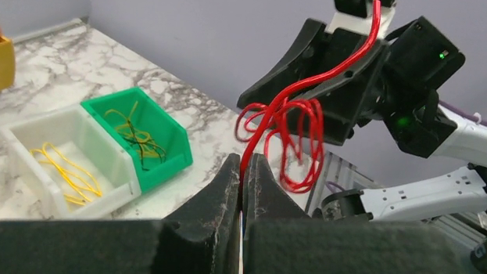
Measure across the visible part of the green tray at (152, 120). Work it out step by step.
Actual span ≈ 18.5 cm
Edges: (116, 92), (173, 175)
Apparent span = √((173 - 116)² + (175 - 92)²) = 101 px
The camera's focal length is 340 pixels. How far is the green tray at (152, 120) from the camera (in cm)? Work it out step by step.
Depth = focal length × actual span / apparent span = 340 × 18.5 / 101 = 62.3 cm
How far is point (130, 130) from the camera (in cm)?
64.5
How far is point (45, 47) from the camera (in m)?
0.752
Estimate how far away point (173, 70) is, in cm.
91.9
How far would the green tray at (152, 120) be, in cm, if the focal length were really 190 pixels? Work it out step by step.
Depth = focal length × actual span / apparent span = 190 × 18.5 / 101 = 34.8 cm
